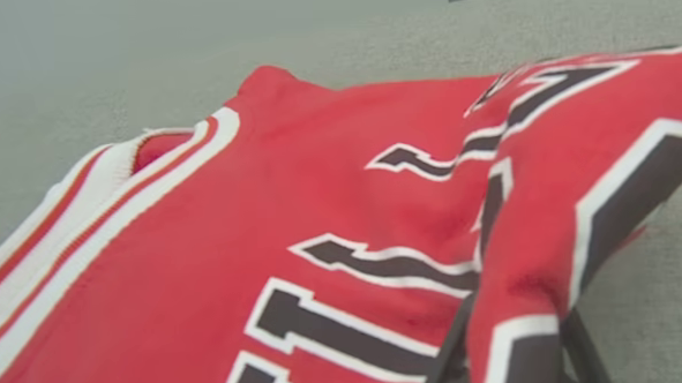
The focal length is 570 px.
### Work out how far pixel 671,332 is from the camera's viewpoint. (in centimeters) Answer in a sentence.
From the viewpoint of this photo, pixel 671,332 is 12.3 cm away.

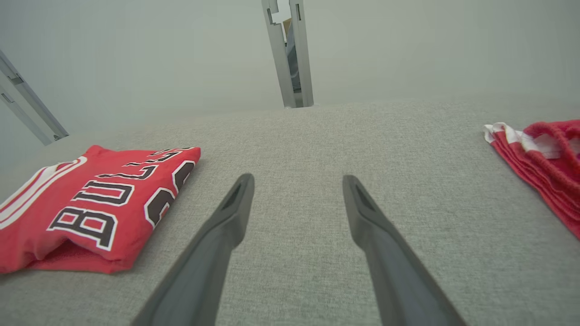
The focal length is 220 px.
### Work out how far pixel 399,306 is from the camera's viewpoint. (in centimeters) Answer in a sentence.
From the viewpoint of this photo, pixel 399,306 is 5.8 cm away.

